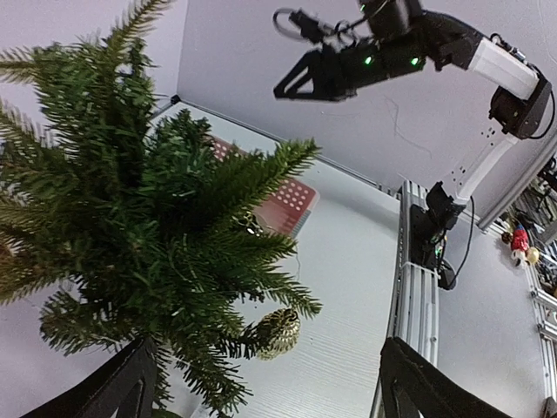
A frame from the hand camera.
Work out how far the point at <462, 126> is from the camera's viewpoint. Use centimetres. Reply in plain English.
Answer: The camera is separated from the point at <462, 126> by 63.6 cm.
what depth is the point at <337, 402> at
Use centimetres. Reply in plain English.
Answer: From the viewpoint of this photo, the point at <337, 402> is 37.9 cm away.
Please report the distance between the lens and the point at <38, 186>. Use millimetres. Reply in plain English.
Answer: The point at <38, 186> sits 121 mm from the camera.
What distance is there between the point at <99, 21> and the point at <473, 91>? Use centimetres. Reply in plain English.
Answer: distance from the point at <99, 21> to the point at <473, 91> is roughly 83.9 cm
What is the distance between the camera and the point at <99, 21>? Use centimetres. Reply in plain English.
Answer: From the viewpoint of this photo, the point at <99, 21> is 43.5 cm away.
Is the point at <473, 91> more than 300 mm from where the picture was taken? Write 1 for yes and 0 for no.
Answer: 1
